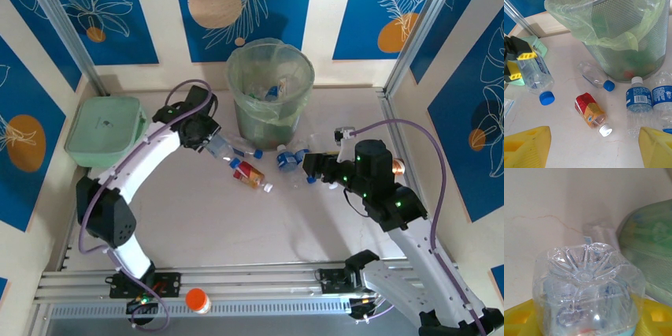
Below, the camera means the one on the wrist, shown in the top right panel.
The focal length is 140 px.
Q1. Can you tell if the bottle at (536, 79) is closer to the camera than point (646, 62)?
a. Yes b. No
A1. a.

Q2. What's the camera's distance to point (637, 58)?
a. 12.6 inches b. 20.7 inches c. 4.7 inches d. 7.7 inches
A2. a.

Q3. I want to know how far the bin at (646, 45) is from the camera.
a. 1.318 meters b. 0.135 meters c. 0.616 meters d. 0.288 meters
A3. d.

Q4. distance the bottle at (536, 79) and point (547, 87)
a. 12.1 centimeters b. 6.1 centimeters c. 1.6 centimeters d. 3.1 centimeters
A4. d.

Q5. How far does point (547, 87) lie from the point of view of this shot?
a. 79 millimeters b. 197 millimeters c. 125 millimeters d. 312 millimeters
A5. d.

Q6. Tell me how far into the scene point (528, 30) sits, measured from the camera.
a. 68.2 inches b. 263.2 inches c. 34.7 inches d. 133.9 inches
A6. c.

